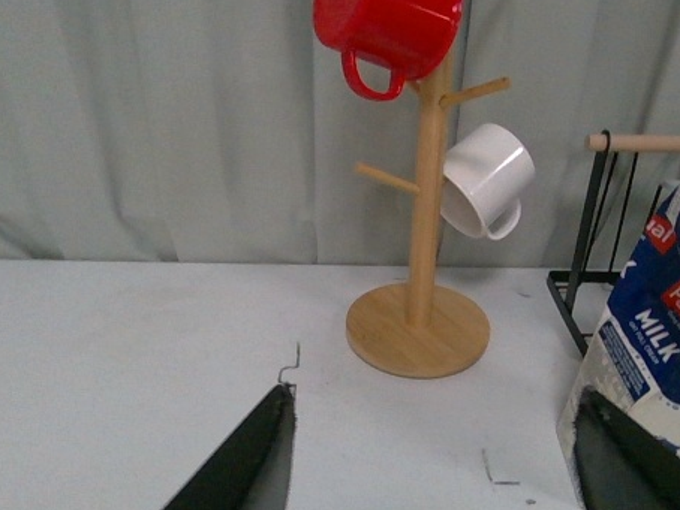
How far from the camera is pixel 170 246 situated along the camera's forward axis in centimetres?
61.9

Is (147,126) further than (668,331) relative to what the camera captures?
Yes

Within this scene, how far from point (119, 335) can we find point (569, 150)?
17.02 inches

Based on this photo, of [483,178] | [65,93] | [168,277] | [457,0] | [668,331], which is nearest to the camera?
[668,331]

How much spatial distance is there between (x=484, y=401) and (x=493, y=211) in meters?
0.147

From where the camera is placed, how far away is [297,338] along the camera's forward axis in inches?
20.62

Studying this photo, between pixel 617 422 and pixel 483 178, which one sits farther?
pixel 483 178

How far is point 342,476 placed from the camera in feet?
1.299

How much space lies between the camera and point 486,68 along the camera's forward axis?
0.483 metres

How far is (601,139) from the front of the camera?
453 mm

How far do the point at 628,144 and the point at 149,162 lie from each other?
1.348 ft

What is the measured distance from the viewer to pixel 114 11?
0.484 metres

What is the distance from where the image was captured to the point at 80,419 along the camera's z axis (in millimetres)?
445

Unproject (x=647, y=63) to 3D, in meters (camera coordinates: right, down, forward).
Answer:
(0.262, -0.163, 0.496)

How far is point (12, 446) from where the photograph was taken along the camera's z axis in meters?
0.424

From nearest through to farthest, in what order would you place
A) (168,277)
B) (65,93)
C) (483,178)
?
(483,178) → (65,93) → (168,277)

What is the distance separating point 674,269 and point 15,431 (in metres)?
0.450

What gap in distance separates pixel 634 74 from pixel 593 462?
501mm

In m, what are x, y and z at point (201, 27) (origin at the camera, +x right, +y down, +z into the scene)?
(-0.108, -0.178, 0.476)

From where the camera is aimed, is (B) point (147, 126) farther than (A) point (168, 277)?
No

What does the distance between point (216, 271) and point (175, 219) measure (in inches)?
2.64

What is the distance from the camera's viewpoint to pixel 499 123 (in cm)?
51.0

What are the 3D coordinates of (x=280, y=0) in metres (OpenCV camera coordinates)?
(-0.046, -0.199, 0.472)
